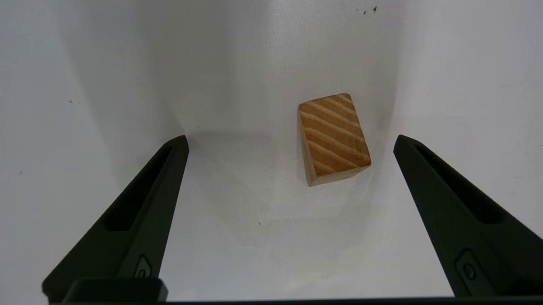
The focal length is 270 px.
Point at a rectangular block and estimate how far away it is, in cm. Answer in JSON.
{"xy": [336, 153], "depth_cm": 12.1}
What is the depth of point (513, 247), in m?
0.069
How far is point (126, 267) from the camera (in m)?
0.067
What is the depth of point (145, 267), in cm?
7.7
